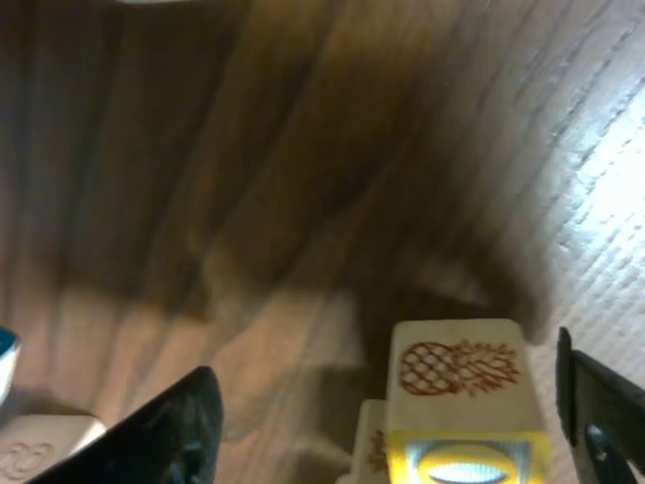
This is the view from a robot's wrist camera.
State whether the cube seen at <466, 432> appears left or right of the gripper. Right
Tell me the distance from the camera to the cube seen at <466, 432>. Round it. 8 centimetres
